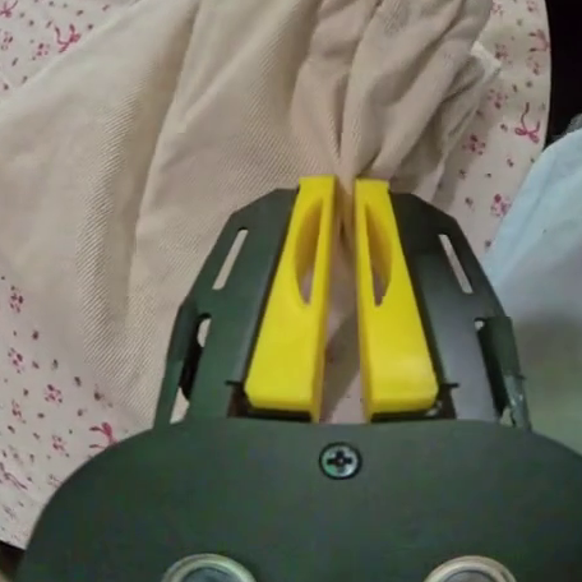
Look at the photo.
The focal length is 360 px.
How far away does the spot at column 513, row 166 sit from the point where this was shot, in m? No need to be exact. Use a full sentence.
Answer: The depth of the spot at column 513, row 166 is 0.19 m.
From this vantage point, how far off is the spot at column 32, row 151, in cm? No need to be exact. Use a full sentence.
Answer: The z-distance from the camera to the spot at column 32, row 151 is 18 cm.
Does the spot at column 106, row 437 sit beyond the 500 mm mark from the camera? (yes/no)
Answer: no
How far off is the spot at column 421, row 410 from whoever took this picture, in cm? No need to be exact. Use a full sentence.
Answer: The spot at column 421, row 410 lies at roughly 7 cm from the camera.
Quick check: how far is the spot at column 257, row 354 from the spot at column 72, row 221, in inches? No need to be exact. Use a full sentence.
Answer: The direct distance between the spot at column 257, row 354 and the spot at column 72, row 221 works out to 7 in.
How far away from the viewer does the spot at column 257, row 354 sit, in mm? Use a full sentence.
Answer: Measured from the camera, the spot at column 257, row 354 is 77 mm away.
